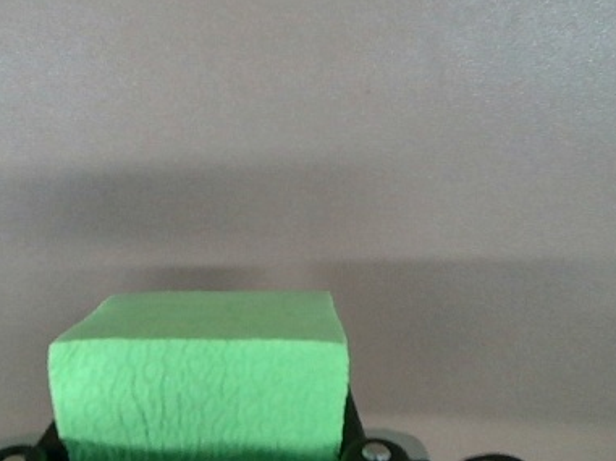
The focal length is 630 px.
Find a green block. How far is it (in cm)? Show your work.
Position in the image: (199, 400)
Opposite edges: (57, 422), (341, 422)
Span in the image = 341 - 57 = 284 px
Actual span ~ 5.5 cm
Distance = focal length * actual span / span in the image = 630 * 5.5 / 284 = 12.2 cm
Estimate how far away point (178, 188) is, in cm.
25.6
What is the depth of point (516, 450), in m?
0.240
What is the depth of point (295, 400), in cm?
11.8
